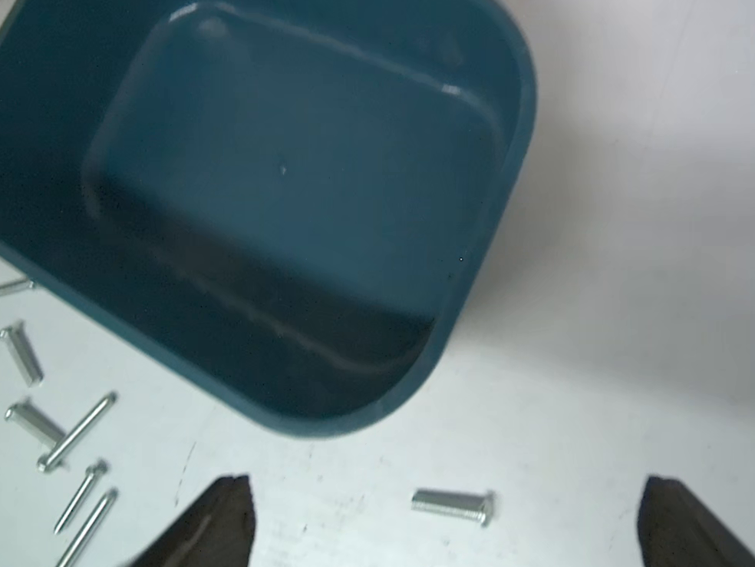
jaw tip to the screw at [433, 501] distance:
139 mm.
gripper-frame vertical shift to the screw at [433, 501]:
Down by 112 mm.
